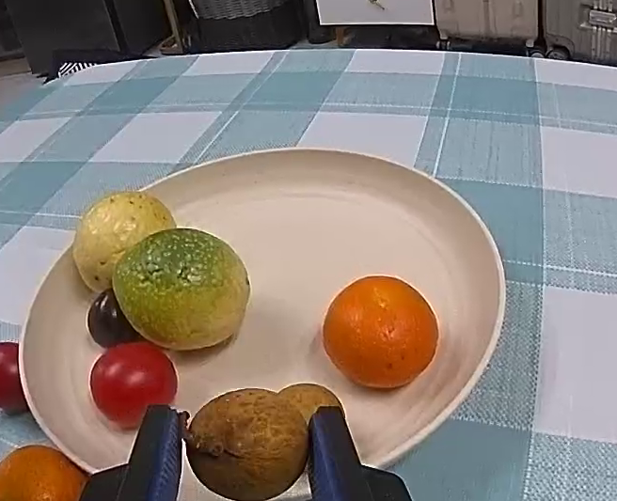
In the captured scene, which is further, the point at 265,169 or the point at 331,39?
the point at 331,39

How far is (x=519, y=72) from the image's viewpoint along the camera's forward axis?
0.411m

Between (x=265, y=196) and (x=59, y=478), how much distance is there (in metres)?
0.182

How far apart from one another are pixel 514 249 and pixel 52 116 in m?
0.414

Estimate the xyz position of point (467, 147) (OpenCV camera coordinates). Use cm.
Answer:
(9.6, -6.2, 33.5)

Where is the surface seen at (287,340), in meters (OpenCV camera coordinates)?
(-0.008, 0.036, 0.229)

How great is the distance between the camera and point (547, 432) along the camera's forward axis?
0.184 metres

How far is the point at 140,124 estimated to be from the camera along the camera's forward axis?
42.6 centimetres

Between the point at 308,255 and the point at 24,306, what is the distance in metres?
0.151

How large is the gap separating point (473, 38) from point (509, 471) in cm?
153.7

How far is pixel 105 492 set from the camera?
0.086 metres

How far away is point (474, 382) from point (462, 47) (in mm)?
1537

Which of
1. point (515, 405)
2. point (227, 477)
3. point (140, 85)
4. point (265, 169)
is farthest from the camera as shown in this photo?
point (140, 85)

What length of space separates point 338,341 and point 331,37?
1.664 meters

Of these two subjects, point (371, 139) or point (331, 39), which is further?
point (331, 39)

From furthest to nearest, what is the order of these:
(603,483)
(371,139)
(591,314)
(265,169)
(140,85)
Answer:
(140,85), (371,139), (265,169), (591,314), (603,483)

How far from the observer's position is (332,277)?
0.254 m

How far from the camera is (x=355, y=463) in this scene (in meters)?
0.097

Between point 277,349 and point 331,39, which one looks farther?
point 331,39

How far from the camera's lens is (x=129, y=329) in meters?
0.226

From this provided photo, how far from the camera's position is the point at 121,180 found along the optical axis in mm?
361

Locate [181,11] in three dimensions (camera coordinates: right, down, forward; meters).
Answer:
(-0.433, -0.865, 1.915)

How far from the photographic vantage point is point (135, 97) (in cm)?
47.1
